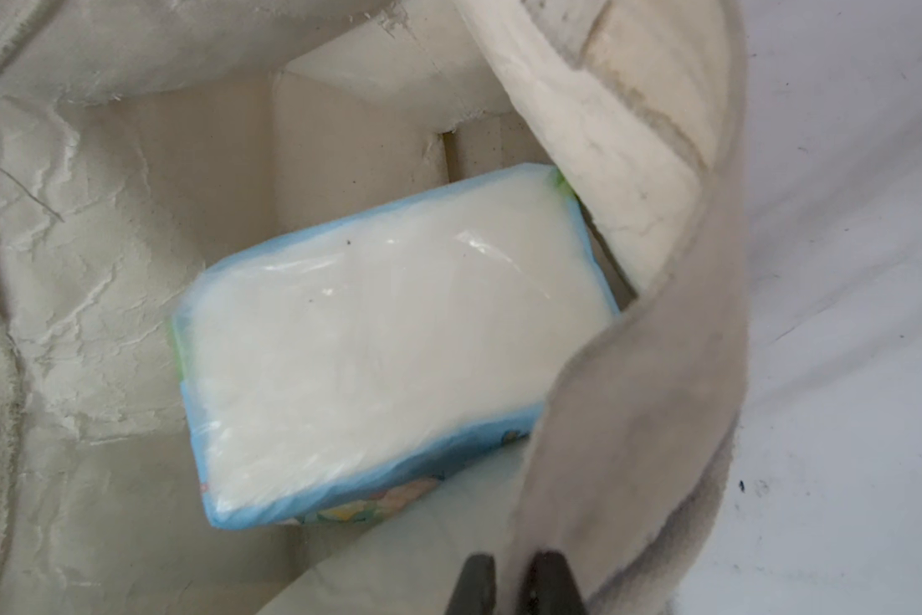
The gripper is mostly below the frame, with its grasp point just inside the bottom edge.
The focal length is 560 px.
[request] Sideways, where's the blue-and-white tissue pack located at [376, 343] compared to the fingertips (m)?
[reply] left 0.039
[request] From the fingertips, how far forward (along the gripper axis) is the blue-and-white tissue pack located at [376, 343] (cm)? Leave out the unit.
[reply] 6.9
